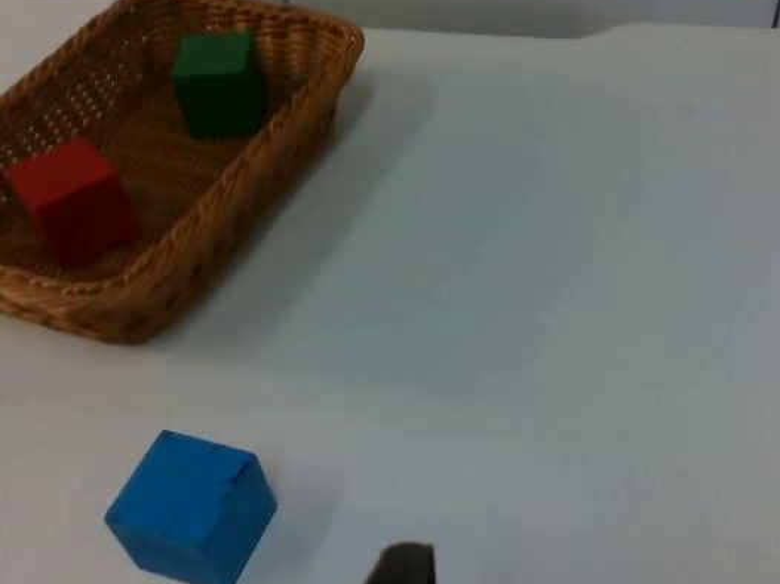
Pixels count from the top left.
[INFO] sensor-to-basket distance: 0.51m
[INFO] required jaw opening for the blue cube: 0.07m
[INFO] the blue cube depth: 0.39m
